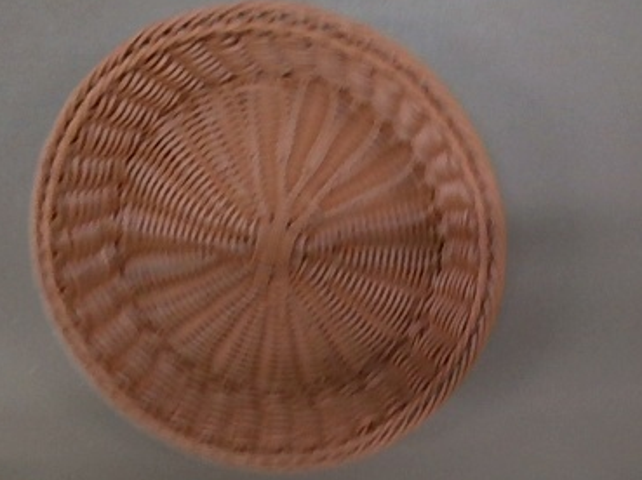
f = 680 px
Measure the width of the basket located at 268,211 from the image. (Unit: cm)
Answer:
It measures about 28.8 centimeters.
